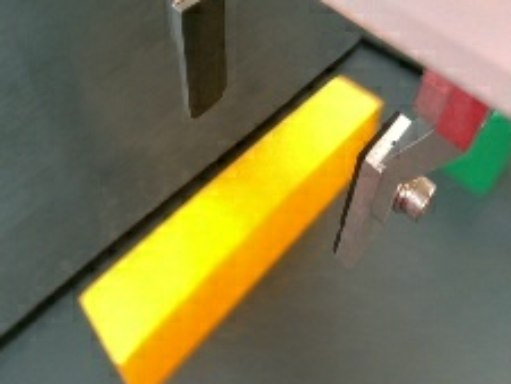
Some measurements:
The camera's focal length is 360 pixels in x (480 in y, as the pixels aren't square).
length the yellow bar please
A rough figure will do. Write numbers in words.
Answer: Eight inches
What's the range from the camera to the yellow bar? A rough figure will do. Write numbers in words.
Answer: Seven inches
